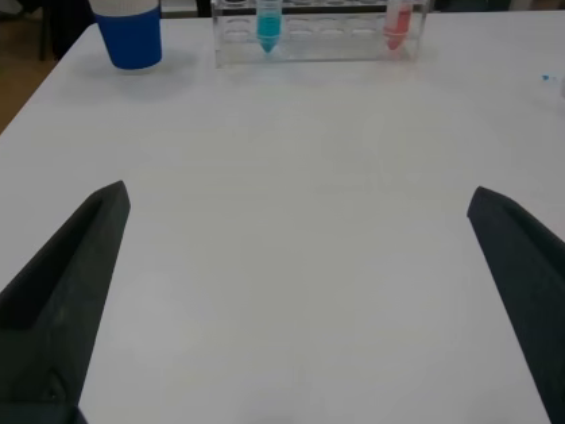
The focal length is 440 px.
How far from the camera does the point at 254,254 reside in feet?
0.973

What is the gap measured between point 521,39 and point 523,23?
0.060 metres

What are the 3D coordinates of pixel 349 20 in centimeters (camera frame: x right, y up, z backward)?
(8.0, 22.9, -52.7)

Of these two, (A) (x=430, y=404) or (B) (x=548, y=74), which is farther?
(B) (x=548, y=74)

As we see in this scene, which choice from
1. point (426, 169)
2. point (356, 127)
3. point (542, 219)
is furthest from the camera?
point (356, 127)

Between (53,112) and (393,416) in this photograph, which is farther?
(53,112)

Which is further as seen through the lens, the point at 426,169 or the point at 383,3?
the point at 383,3

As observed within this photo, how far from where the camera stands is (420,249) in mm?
303

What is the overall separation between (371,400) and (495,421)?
0.198 feet

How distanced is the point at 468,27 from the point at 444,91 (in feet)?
0.641

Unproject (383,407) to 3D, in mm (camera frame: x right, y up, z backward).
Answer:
(51, -99, -223)

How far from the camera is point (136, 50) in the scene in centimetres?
47.4

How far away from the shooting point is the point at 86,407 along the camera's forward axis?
0.716 feet

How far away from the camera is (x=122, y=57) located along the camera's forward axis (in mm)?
478

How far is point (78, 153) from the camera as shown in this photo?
1.246 ft

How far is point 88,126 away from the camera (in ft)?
1.352

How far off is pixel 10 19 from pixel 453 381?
3.281 metres

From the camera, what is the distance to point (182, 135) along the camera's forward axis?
40.2cm

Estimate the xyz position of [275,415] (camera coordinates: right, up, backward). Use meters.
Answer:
(-0.004, -0.102, -0.218)

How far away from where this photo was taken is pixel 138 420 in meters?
0.214

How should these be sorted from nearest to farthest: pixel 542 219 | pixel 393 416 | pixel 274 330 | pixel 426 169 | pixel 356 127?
pixel 393 416
pixel 274 330
pixel 542 219
pixel 426 169
pixel 356 127

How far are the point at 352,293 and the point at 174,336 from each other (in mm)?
111

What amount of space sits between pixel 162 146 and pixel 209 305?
181 mm
